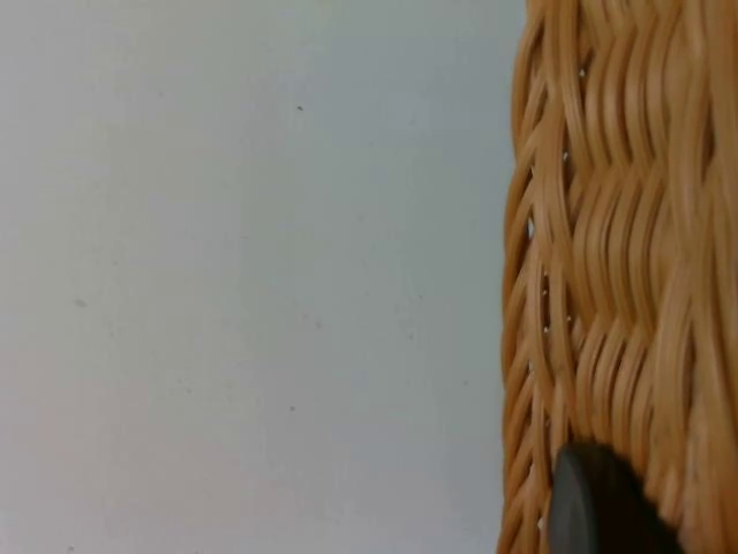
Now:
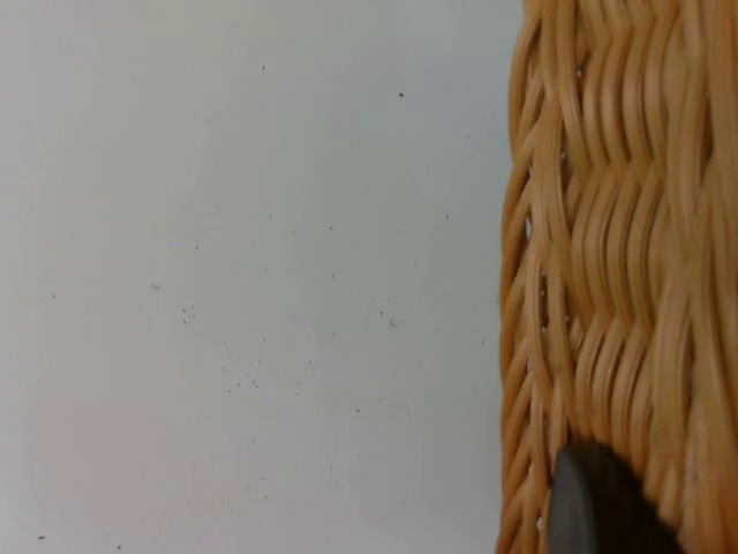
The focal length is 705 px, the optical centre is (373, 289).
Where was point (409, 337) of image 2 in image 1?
[336, 336]
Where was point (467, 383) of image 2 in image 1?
[398, 376]
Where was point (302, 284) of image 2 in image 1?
[224, 292]
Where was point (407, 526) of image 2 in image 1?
[348, 517]
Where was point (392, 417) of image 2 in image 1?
[325, 412]
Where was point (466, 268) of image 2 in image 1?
[387, 267]
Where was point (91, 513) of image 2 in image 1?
[31, 517]
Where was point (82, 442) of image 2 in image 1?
[17, 452]
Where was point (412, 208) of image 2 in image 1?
[328, 213]
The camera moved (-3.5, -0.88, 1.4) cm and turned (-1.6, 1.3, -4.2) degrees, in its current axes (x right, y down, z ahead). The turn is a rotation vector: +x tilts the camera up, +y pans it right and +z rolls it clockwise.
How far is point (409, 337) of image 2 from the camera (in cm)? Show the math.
Same point in image 1: (336, 336)
Lens distortion: small
Without the rotation = (336, 336) rotated by (1.6, -1.3, 4.2) degrees = (317, 313)
Shift in x = 317 - 409 = -92 px
Pixels from centre = 317 - 373 = -56 px
Depth = (focal length × move right - pixels from centre × move ahead) / shift = (705 × (-3.5) - (-56) × 1.4) / (-92) = (-2467.5 - (-78.4)) / (-92) = -2389.1 / (-92) = 26.0 cm
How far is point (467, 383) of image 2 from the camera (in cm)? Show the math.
Same point in image 1: (398, 376)
Lens distortion: small
Without the rotation = (398, 376) rotated by (1.6, -1.3, 4.2) degrees = (376, 357)
Shift in x = 376 - 467 = -91 px
Pixels from centre = 376 - 373 = 3 px
Depth = (focal length × move right - pixels from centre × move ahead) / shift = (705 × (-3.5) - 3 × 1.4) / (-91) = (-2467.5 - 4.2) / (-91) = -2471.7 / (-91) = 27.2 cm
